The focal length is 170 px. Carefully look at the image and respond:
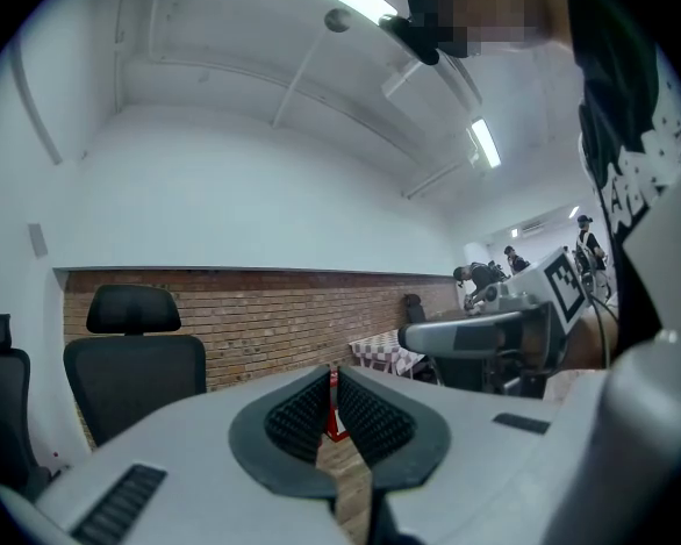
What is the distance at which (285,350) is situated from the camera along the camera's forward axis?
127.1cm

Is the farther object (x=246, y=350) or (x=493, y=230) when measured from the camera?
(x=493, y=230)

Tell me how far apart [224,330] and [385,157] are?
299.3cm

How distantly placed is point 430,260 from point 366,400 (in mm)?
3121

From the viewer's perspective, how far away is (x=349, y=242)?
1789 mm

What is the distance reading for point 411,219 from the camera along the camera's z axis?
9.091ft

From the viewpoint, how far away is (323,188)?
1.776 meters

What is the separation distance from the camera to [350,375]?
0.095 metres

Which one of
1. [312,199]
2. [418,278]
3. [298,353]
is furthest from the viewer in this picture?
[418,278]

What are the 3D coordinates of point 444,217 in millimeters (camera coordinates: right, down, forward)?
(2560, -1352, 3918)

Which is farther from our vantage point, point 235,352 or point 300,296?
point 300,296

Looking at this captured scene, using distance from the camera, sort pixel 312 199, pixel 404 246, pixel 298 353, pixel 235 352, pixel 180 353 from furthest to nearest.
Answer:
pixel 404 246, pixel 312 199, pixel 298 353, pixel 235 352, pixel 180 353

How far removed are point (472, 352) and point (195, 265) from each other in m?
1.349

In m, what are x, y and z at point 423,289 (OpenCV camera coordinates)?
(1.330, 0.273, 2.667)

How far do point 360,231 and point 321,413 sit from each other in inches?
76.52

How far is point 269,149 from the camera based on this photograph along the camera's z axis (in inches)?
58.71

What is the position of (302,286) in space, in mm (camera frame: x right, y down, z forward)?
(-330, 122, 1506)

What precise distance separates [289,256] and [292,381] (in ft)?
4.461

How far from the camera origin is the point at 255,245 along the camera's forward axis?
1224 millimetres

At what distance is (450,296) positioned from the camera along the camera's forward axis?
10.749ft

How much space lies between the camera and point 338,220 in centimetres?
178.3

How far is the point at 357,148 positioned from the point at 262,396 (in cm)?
281.8

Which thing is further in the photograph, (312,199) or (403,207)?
(403,207)
